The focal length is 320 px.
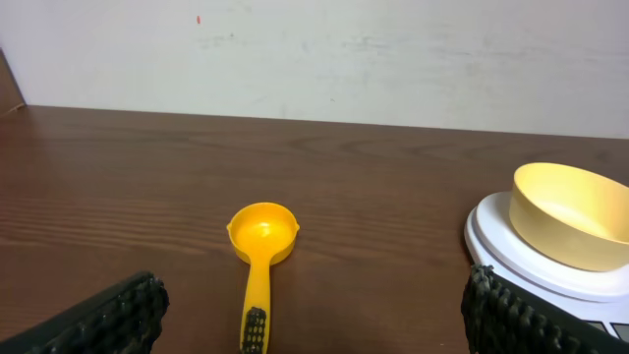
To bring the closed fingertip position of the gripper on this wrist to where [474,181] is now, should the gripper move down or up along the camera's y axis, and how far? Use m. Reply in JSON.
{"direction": "up", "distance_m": 0.028}

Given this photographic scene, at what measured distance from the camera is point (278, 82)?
57.5 cm

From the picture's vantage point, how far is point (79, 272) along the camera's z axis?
279 mm

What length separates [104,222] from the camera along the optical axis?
333 mm

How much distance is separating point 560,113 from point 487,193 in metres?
0.34

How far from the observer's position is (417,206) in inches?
15.18

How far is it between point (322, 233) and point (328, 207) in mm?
45

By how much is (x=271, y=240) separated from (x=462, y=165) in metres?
0.32

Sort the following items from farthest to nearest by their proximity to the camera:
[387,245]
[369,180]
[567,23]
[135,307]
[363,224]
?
[567,23] → [369,180] → [363,224] → [387,245] → [135,307]

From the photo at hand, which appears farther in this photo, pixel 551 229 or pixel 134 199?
pixel 134 199

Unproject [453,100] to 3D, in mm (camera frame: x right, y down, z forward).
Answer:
(253, -141, 588)

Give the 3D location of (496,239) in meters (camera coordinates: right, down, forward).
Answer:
(0.167, 0.058, 0.294)

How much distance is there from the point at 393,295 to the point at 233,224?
160 millimetres

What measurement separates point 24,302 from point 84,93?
1.529 feet

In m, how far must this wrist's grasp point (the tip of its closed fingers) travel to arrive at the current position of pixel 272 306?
0.19

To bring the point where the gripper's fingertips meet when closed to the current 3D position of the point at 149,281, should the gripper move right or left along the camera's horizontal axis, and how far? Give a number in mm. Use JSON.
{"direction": "left", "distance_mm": 45}

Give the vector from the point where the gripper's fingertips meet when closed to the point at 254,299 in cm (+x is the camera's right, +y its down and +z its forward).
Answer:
(-4.9, 6.3, 15.7)

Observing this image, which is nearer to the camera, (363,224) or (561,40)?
(363,224)

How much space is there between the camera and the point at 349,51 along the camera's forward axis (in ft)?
1.78

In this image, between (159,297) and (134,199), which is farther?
(134,199)

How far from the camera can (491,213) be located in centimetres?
32.1

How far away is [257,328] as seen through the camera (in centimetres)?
23.3

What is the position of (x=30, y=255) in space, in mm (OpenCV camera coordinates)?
(-264, 72, 292)

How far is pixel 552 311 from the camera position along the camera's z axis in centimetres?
6.7

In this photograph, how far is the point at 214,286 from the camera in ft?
0.90

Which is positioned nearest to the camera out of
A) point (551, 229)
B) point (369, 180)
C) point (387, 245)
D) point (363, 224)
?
point (551, 229)

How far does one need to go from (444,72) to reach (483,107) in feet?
0.35
